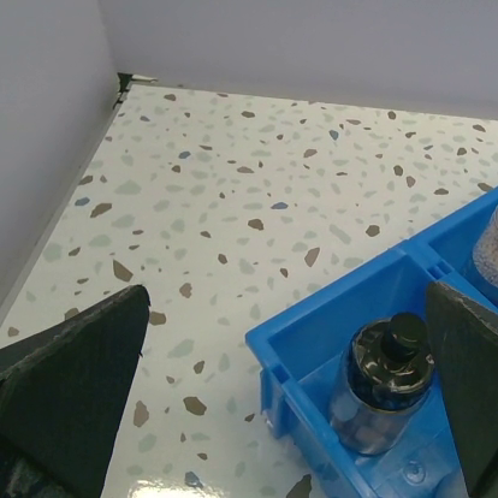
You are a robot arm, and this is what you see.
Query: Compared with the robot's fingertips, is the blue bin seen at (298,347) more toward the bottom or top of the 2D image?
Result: bottom
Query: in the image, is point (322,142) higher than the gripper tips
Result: yes
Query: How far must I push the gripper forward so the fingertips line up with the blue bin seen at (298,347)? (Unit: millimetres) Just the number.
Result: 79
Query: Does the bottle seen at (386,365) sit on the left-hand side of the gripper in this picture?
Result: no
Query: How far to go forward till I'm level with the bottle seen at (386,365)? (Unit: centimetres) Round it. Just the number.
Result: 5
